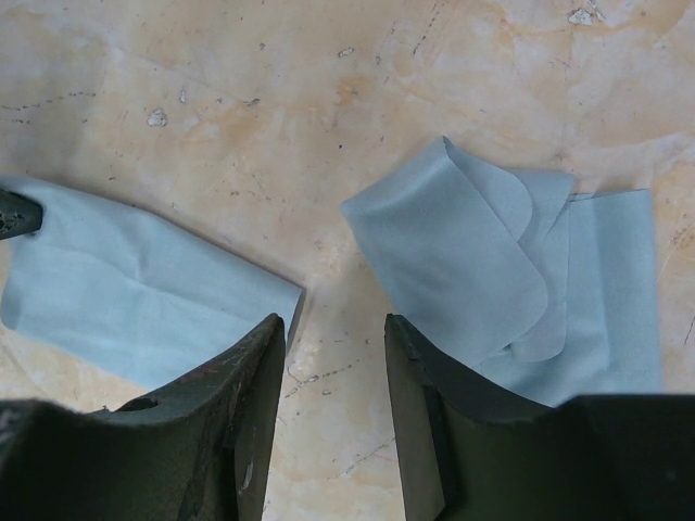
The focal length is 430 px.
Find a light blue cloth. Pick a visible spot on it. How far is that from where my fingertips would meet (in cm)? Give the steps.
Where the fingertips would meet: at (336, 321), depth ≈ 14.9 cm
Light blue cloth: at (527, 279), depth ≈ 14.7 cm
Forward = object depth - fingertip depth = 14.7 - 14.9 = -0.2 cm
Right of the fingertips ≈ 6.6 cm
Down from the fingertips ≈ -1.5 cm
Total distance = √(forward² + right² + down²) = √((-0.2)² + 6.6² + (-1.5)²) = 6.8 cm
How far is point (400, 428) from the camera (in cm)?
11.3
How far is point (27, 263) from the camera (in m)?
0.198
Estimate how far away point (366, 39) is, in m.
0.165
